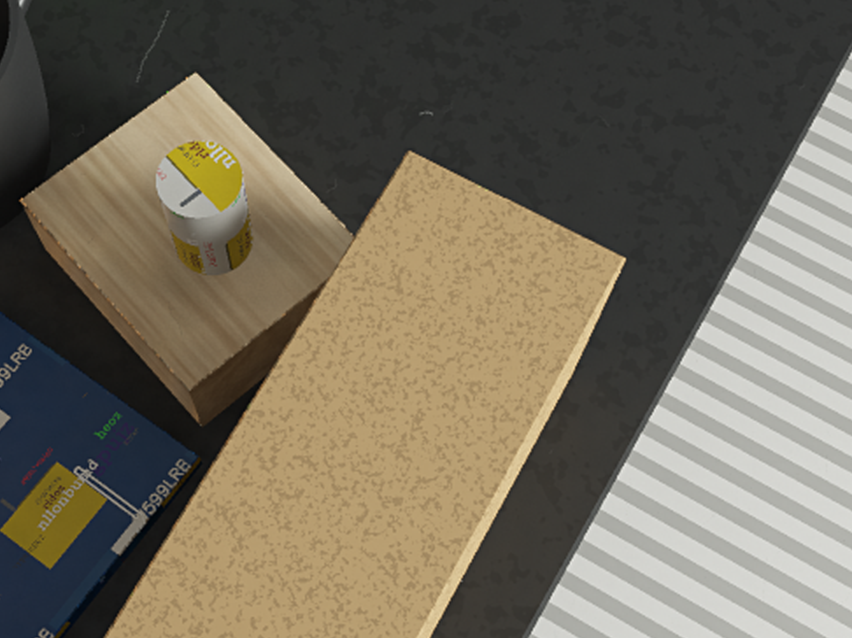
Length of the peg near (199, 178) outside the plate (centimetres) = 4.3
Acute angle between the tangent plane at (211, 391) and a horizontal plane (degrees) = 90
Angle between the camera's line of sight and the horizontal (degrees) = 68
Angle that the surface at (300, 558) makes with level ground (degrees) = 0
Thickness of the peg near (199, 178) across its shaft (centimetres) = 2.7
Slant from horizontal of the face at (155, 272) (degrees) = 0
